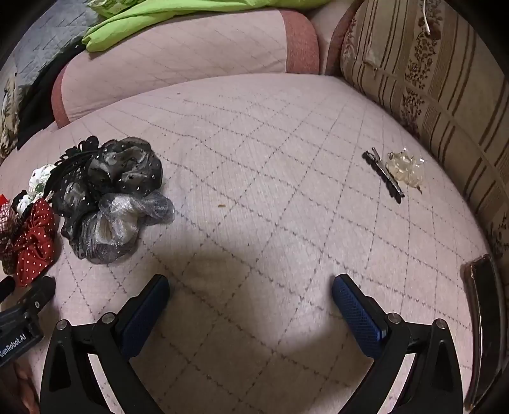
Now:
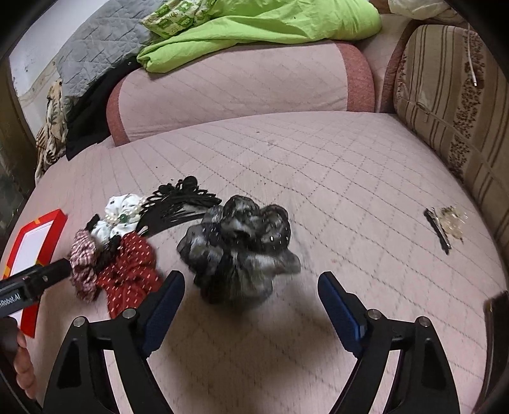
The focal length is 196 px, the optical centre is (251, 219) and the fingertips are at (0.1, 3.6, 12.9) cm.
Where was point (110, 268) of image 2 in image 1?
[23, 235]
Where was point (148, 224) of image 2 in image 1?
[53, 188]
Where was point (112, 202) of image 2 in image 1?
[33, 174]
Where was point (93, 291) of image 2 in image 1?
[11, 261]
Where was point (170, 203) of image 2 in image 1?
[72, 164]
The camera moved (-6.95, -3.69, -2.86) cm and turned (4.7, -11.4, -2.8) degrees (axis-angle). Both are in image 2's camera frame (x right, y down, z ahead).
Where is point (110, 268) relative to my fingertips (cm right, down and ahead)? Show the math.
In image 1: (23, 235)
Lens distortion: too large to triangulate
Depth ≈ 16.3 cm
Right of the camera ≈ -14.9 cm
Down from the camera ≈ 5.1 cm
From the fingertips = (right, down, depth) - fingertips = (-14.9, 5.1, 16.3) - (0.1, 3.6, 12.9) = (-15.0, 1.5, 3.4) cm
Would the fingertips close on that exact spot? no
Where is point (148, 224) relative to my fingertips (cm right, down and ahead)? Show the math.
In image 1: (53, 188)
Lens distortion: too large to triangulate
Depth ≈ 20.1 cm
Right of the camera ≈ -11.8 cm
Down from the camera ≈ 0.6 cm
From the fingertips = (right, down, depth) - fingertips = (-11.8, 0.6, 20.1) - (0.1, 3.6, 12.9) = (-11.9, -3.0, 7.2) cm
Would the fingertips close on that exact spot? no
